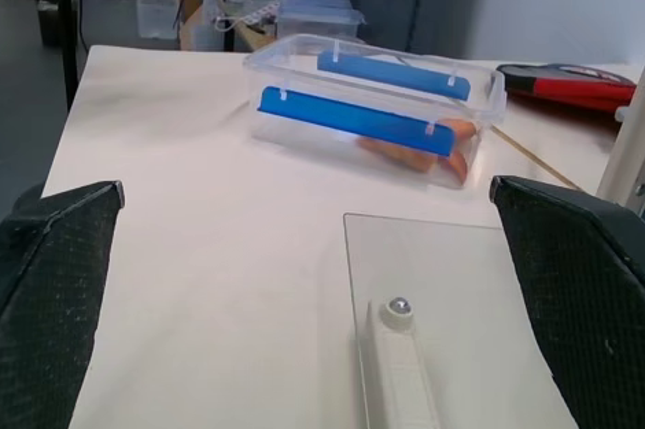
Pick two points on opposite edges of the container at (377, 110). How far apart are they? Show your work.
Actual size ≈ 17.9 cm
Edges: (251, 88), (485, 129)
Size in pixels = √((485 − 251)² + (129 − 88)²) = 238 px
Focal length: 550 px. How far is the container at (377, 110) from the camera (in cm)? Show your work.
Depth = focal length × actual size ÷ size in pixels = 550 × 17.9 ÷ 238 = 41.4 cm
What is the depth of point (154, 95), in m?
0.517
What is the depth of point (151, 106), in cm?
49.3
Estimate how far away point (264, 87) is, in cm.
42.3
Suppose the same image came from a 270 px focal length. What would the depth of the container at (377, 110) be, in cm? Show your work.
Depth = focal length × actual size ÷ size in pixels = 270 × 17.9 ÷ 238 = 20.3 cm
